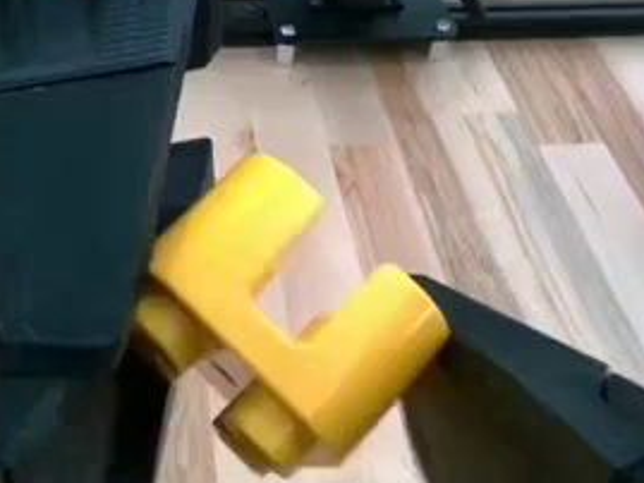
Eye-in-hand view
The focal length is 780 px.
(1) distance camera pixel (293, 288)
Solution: around 416 mm
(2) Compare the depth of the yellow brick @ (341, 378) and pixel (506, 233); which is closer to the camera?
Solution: the yellow brick @ (341, 378)
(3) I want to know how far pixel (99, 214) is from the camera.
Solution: around 85 mm
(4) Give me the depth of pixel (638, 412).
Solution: around 74 mm
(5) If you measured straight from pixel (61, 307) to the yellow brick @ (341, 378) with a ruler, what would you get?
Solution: around 30 mm
